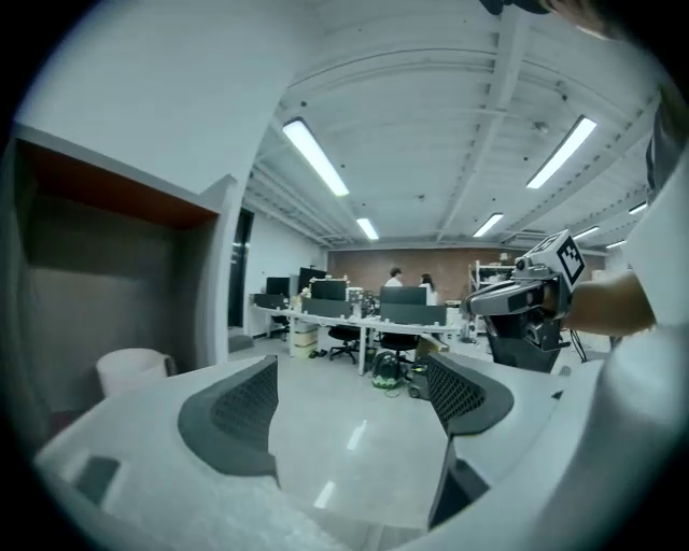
Operator: When you look at this picture and think about how far things are from the camera, which would you say is nearer, the surface at (412, 270) or the surface at (276, 272)? Return JSON.
Robot: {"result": "surface at (276, 272)"}
Operator: Tell me if the surface at (423, 382) is beyond 10 feet from the camera. Return JSON.
Robot: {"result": false}
Operator: distance the surface at (237, 296) and the surface at (346, 208)
I need it in feet. A rough figure will do. Return JSON.
Robot: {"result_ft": 9}
Operator: Tell me the distance from the camera to the surface at (237, 296). I need it in feet. A rough figure will do. Return JSON.
Robot: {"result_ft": 9}
Operator: Quick one: depth of the surface at (346, 208)? I need it in feet. A rough figure will do. Return JSON.
Robot: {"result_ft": 9}
Operator: How far into the scene is the surface at (295, 306), counting from the camera? I need it in feet. A rough figure will do. Return JSON.
Robot: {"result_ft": 9}
Operator: What distance separates the surface at (368, 194) from the camera? I need it in feet. A rough figure will do. Return JSON.
Robot: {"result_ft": 9}
